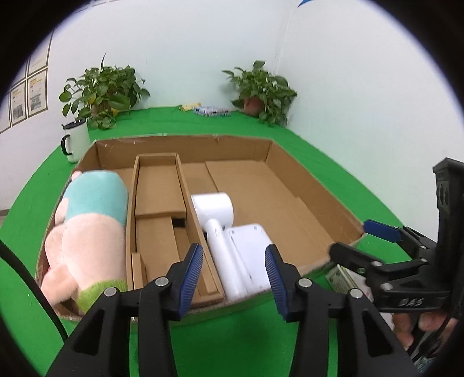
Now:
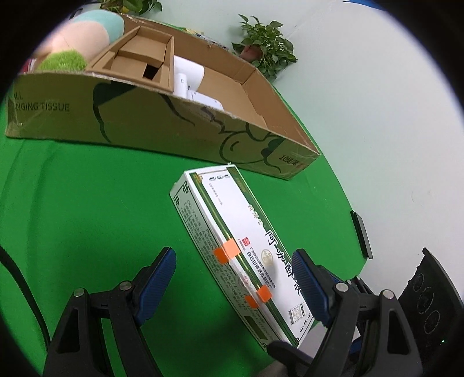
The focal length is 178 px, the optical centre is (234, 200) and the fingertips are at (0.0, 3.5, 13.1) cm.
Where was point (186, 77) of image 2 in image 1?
[217, 221]
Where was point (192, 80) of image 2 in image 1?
[223, 217]
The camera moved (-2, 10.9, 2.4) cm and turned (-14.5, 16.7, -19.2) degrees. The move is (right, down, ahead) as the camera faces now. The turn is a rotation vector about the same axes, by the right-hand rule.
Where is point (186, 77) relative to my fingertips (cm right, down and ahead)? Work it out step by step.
Same point in image 1: (217, 221)
Lens distortion: too large to triangulate
Depth ≈ 17.8 cm
Right of the camera ≈ -6.0 cm
Down from the camera ≈ -15.5 cm
Offset = (right, down, depth) - fingertips = (-6.0, -15.5, 17.8) - (0.0, 3.5, 13.1) = (-6.0, -19.0, 4.7) cm
Between the fingers? no
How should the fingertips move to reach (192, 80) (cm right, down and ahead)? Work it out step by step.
Same point in image 1: (223, 217)
Lens distortion: too large to triangulate
Depth ≈ 18.7 cm
Right of the camera ≈ -5.4 cm
Down from the camera ≈ -15.6 cm
Offset = (right, down, depth) - fingertips = (-5.4, -15.6, 18.7) - (0.0, 3.5, 13.1) = (-5.4, -19.1, 5.6) cm
Between the fingers? no
